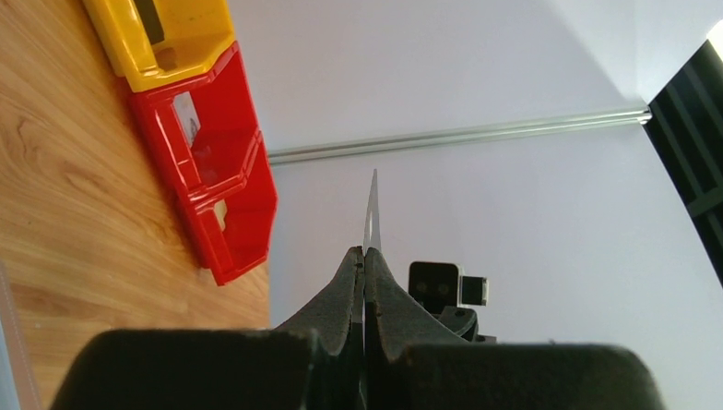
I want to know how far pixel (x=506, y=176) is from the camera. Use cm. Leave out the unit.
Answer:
91.7
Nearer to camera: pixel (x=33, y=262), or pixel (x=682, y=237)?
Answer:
pixel (x=33, y=262)
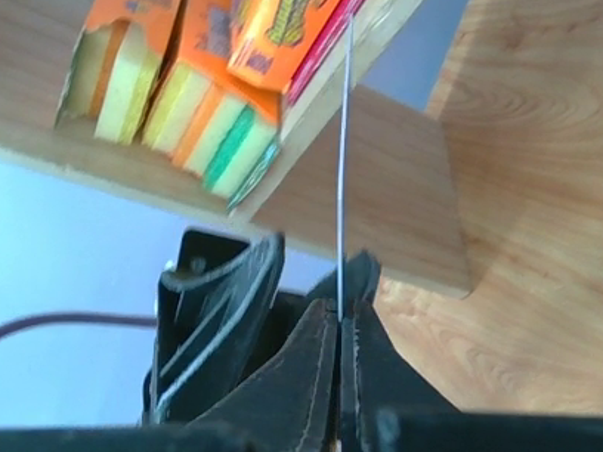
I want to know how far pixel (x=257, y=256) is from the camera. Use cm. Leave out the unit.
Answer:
21.7
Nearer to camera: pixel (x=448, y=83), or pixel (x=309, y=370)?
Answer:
pixel (x=309, y=370)
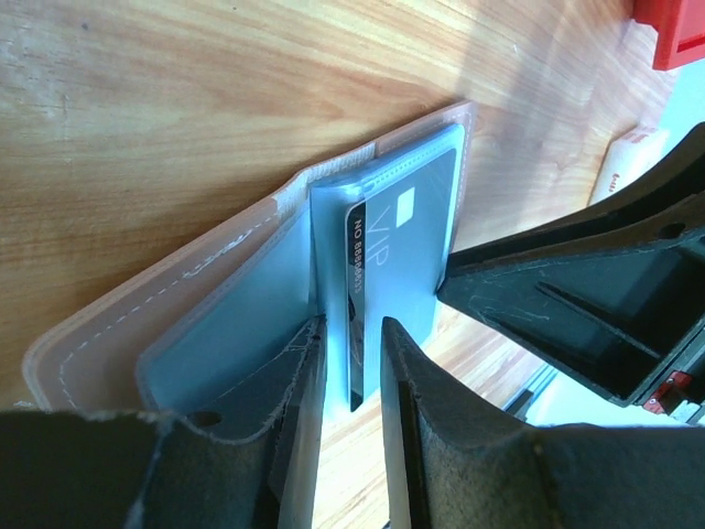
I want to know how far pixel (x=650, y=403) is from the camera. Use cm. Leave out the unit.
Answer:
17.5
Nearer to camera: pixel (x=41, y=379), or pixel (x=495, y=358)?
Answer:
pixel (x=41, y=379)
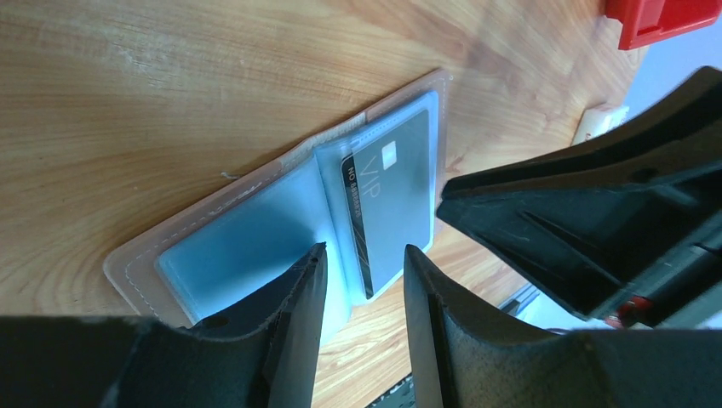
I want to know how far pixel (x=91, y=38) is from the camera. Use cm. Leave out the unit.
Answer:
7.9
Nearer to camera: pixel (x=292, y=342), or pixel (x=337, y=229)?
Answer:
pixel (x=292, y=342)
